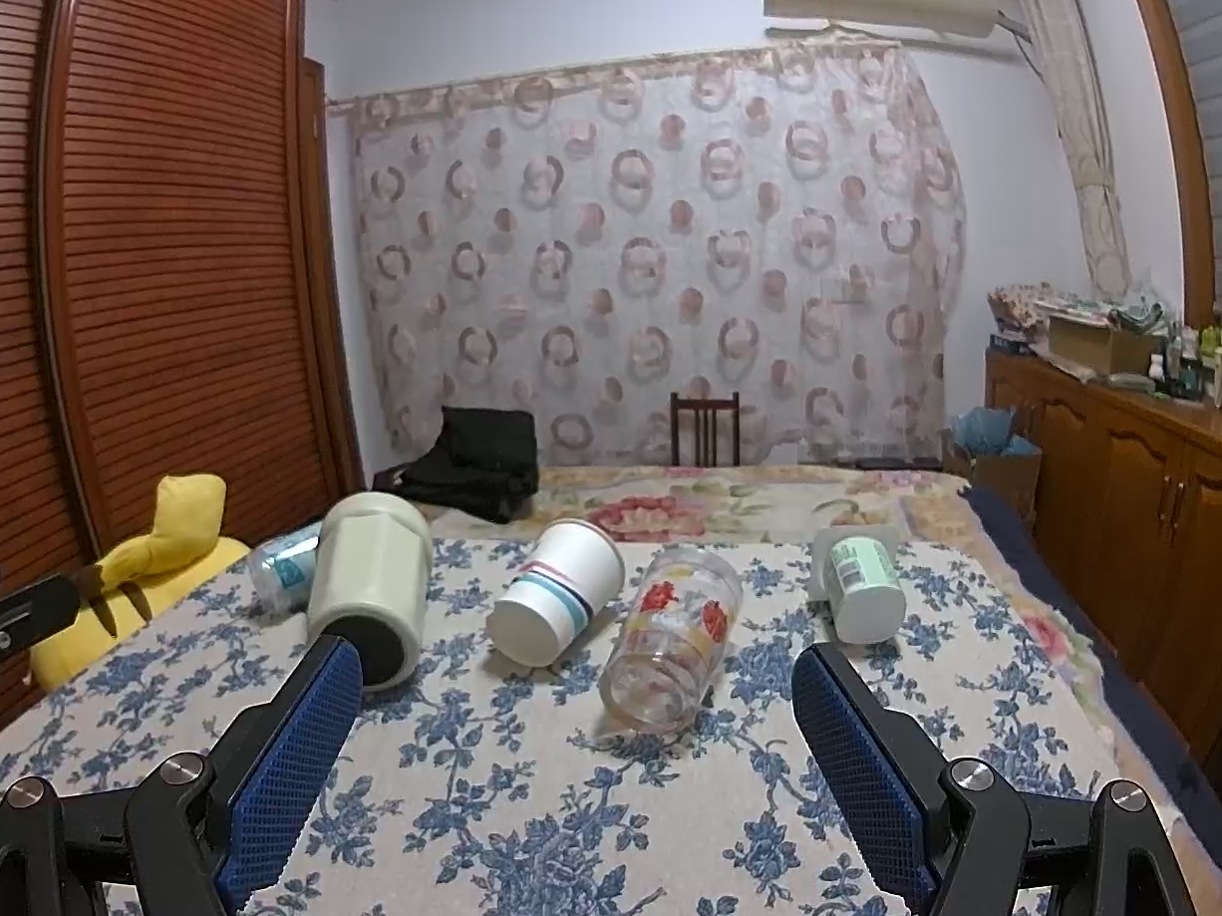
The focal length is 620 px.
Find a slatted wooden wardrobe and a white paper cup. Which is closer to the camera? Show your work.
Slatted wooden wardrobe: at (64, 285), depth ≈ 67.3 cm
White paper cup: at (573, 573), depth ≈ 37.9 cm
Compare the depths: 37.9 < 67.3
Closer: white paper cup
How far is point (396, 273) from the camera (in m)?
2.251
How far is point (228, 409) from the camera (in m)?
1.102
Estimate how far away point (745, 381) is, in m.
2.129
